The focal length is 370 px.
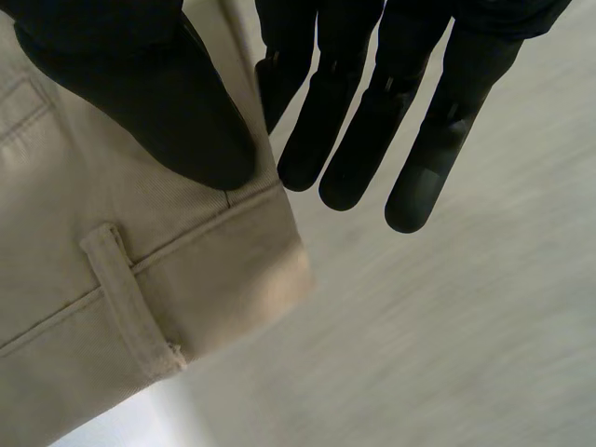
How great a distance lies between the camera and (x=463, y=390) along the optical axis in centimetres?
51.8

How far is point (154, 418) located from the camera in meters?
0.523

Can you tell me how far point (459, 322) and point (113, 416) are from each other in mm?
491

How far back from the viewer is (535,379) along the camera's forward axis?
499 mm

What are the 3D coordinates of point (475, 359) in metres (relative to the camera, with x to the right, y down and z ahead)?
(0.257, 0.198, 0.518)

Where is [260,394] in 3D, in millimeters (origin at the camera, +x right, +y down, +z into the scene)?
(-54, 272, 571)

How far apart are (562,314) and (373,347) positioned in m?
0.257

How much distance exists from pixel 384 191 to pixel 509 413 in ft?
1.169

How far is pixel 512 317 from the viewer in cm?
50.7

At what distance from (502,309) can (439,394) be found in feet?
0.497

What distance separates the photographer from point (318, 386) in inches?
22.08

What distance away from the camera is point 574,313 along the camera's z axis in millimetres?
485

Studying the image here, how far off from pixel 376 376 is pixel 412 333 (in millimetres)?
84

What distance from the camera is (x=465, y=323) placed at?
524 mm

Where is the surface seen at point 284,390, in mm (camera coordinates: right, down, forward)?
(-16, 264, 567)

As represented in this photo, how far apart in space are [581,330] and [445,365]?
0.181 metres

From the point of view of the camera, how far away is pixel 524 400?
0.502 metres

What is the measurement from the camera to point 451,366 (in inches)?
20.65
